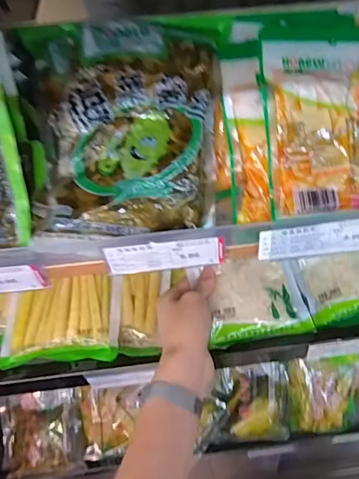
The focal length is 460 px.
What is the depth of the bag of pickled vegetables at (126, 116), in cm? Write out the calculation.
Edge pixels: (114, 21), (114, 236)
Physical size ≈ 18.7 cm
Apparent size = 236 - 21 = 215 px
Depth = focal length × physical size / apparent size = 460 × 18.7 / 215 = 40.0 cm
